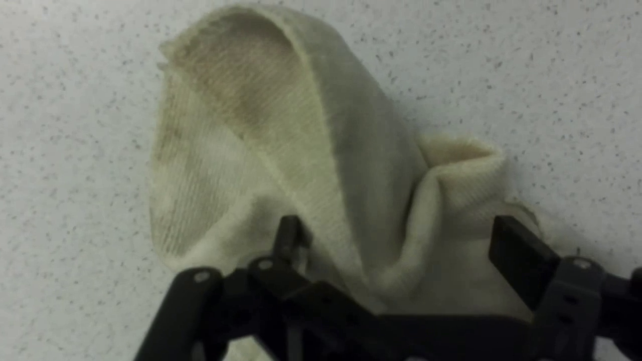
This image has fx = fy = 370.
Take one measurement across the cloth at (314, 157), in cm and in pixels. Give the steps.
True size ~ 14.9 cm
Endpoints: (154, 139), (504, 179)
Size in the image = sqrt((504 - 154)**2 + (179 - 139)**2) = 352 px
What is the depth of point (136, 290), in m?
0.183
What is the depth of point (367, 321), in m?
0.085
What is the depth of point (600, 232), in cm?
17.9
